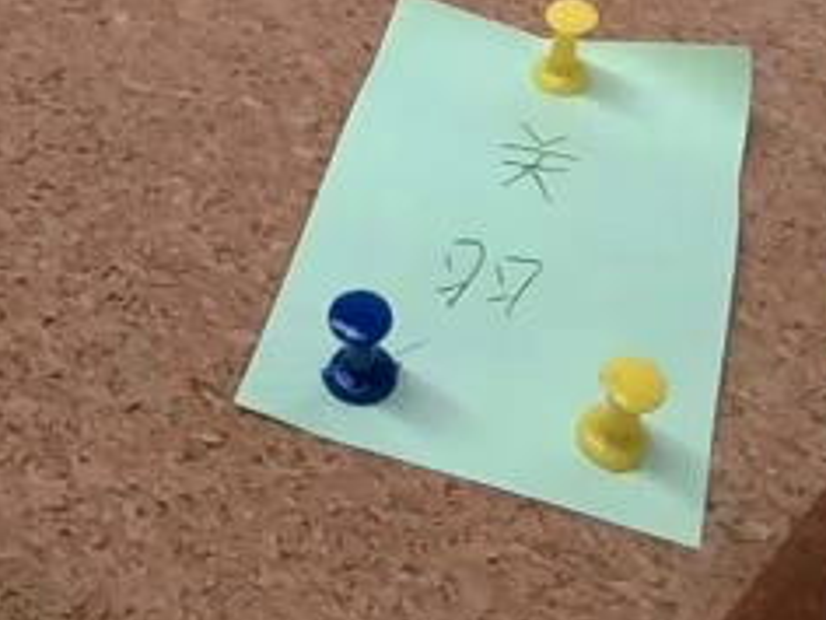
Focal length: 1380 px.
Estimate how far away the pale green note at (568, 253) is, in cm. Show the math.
True size: about 5.2 cm
Opposite edges: (325, 181), (734, 303)
Size in pixels = sqrt((734 - 325)^2 + (303 - 181)^2) = 427 px
Depth = focal length * true size / size in pixels = 1380 * 5.2 / 427 = 16.8 cm
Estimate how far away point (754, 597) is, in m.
0.136
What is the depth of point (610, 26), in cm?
20.1
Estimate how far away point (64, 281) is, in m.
0.161
